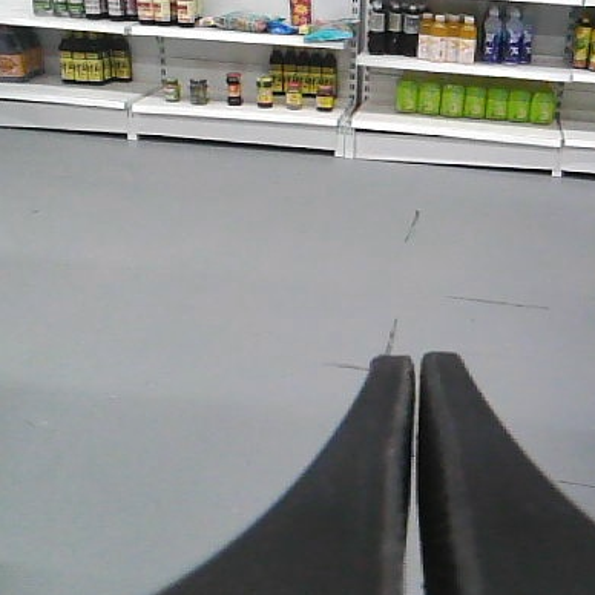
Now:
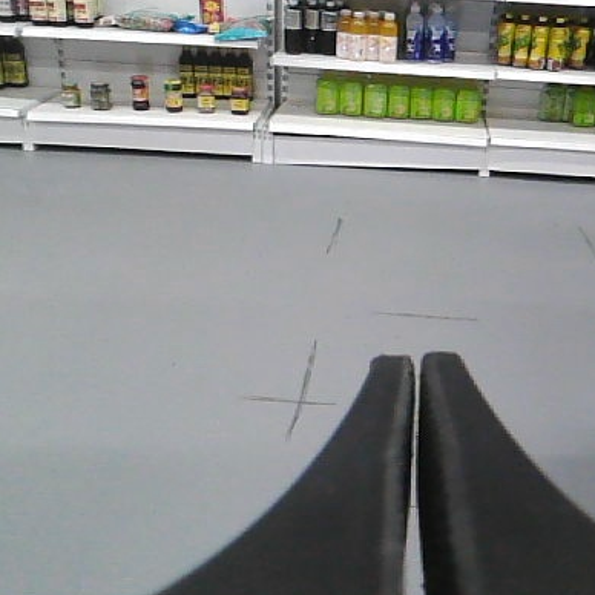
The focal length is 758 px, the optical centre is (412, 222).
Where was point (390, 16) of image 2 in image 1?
[469, 19]
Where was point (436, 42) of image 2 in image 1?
[513, 45]
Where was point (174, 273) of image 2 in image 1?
[265, 254]
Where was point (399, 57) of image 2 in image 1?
[477, 59]
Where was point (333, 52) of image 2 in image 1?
[414, 54]
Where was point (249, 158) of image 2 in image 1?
[332, 153]
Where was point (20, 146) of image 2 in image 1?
[125, 136]
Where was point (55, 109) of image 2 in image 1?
[157, 102]
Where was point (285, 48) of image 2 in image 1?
[369, 49]
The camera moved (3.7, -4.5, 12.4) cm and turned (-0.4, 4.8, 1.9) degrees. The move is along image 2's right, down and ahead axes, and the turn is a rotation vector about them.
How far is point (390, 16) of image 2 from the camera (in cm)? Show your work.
Same point in image 1: (469, 19)
Lens distortion: small
Without the rotation = (469, 19) rotated by (0.4, -4.8, -1.9) degrees = (399, 13)
Shift in x = 399 − 390 = 9 px, too small to triangulate
Estimated depth ≈ 299.1 cm
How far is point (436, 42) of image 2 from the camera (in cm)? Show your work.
Same point in image 1: (513, 45)
Lens distortion: small
Without the rotation = (513, 45) rotated by (0.4, -4.8, -1.9) degrees = (443, 39)
Shift in x = 443 − 436 = 7 px, too small to triangulate
Estimated depth ≈ 306.1 cm
